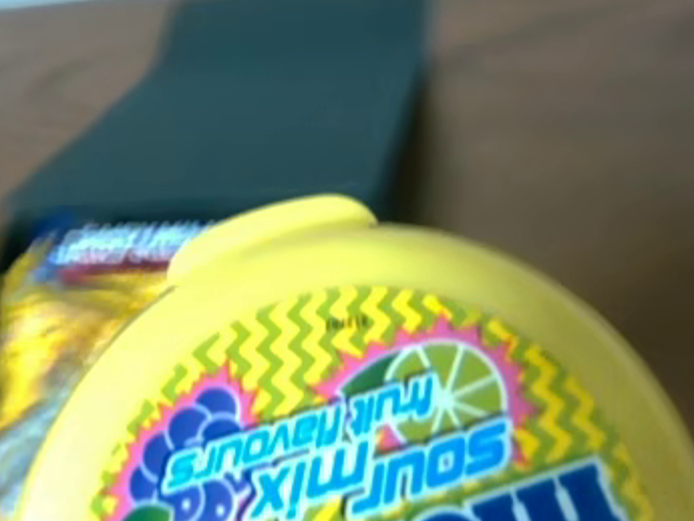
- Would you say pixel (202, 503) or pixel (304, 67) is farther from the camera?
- pixel (304, 67)
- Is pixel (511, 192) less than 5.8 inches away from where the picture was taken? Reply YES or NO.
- NO
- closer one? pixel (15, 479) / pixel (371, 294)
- pixel (371, 294)
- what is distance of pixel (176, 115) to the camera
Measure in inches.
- 17.5 inches
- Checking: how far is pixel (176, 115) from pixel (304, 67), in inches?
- 3.7 inches
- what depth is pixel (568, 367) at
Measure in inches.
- 2.5 inches
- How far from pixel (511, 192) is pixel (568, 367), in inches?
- 11.8 inches
